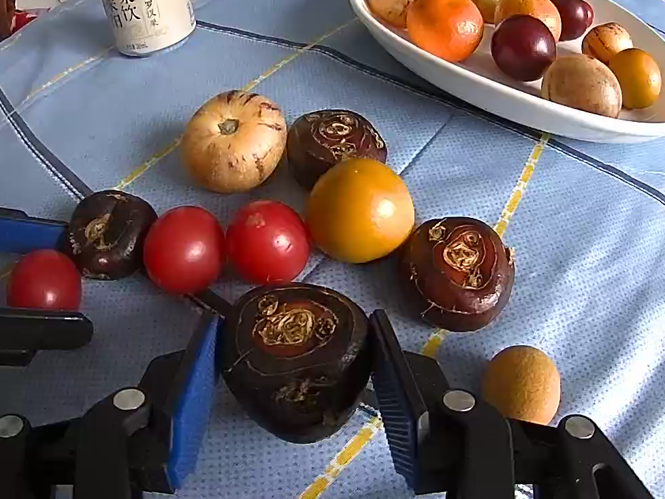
Q1. Hey, quick question: would the tan striped fruit at (234, 141) be narrow enough for the gripper if the fingers open to 0.03 meters?
a: Yes b: No
A1. b

Q2. If a person carried the small tan ball to the tan striped fruit at (234, 141), would they be moving it farther from the camera or closer to the camera?
a: closer b: farther
A2. b

Q3. Choose farther or closer: relative to the camera, which way must the small tan ball move to reach the white oval plate at (497, 90)?
a: farther b: closer
A3. a

Q4. Up or down in the image: which way must the yellow-orange fruit at (359, 210) move to reach the small tan ball?
a: down b: up
A4. a

Q5. Which direction, right or left, would a robot push the yellow-orange fruit at (359, 210) to get it to the tan striped fruit at (234, 141)?
a: right b: left
A5. b

Q6. Please say which way the white oval plate at (497, 90) must be moved horizontally for it to be centred in this photo.
a: right b: left
A6. b

